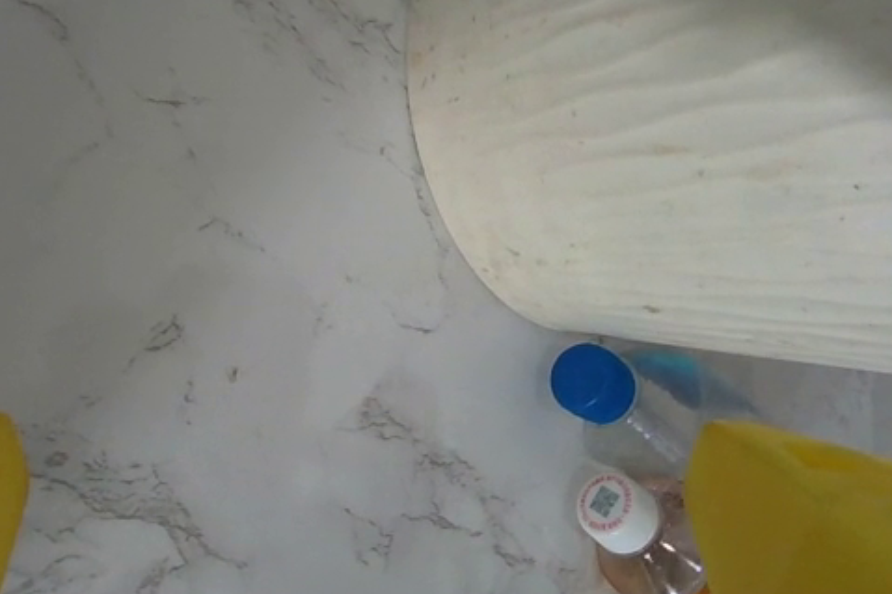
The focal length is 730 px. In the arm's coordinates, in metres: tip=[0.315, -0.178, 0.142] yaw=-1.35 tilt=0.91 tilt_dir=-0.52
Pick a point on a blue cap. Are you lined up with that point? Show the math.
Blue cap: pixel (593, 384)
Spot straight below the gripper: (37, 376)
Gap right in the picture ~ 0.209 m
Gap up in the picture ~ -0.012 m
Picture right, in the arm's axes = (cos(yaw), sin(yaw)) = (cos(-1.35), sin(-1.35)) = (0.219, -0.976)
Picture up, in the arm's axes = (-sin(yaw), cos(yaw)) = (0.976, 0.219)
Move = gap right * picture right + gap up * picture up = 0.209 * (0.219, -0.976) + (-0.012) * (0.976, 0.219) = (0.034, -0.207) m
Target = tip + move = (0.315, -0.178) + (0.034, -0.207) = (0.349, -0.385) m
Length of the move = sqrt(0.034**2 + (-0.207)**2) = 0.210 m
Lined up (within 0.02 m)? 0.210 >= 0.02, so no
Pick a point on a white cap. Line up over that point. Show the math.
White cap: pixel (617, 509)
Spot straight below the gripper: (37, 376)
Gap right in the picture ~ 0.233 m
Gap up in the picture ~ -0.067 m
Picture right, in the arm's axes = (cos(yaw), sin(yaw)) = (cos(-1.35), sin(-1.35)) = (0.219, -0.976)
Picture up, in the arm's axes = (-sin(yaw), cos(yaw)) = (0.976, 0.219)
Move = gap right * picture right + gap up * picture up = 0.233 * (0.219, -0.976) + (-0.067) * (0.976, 0.219) = (-0.014, -0.242) m
Target = tip + move = (0.315, -0.178) + (-0.014, -0.242) = (0.301, -0.420) m
Length of the move = sqrt((-0.014)**2 + (-0.242)**2) = 0.242 m
Already lined up (within 0.02 m)? 0.242 >= 0.02, so no
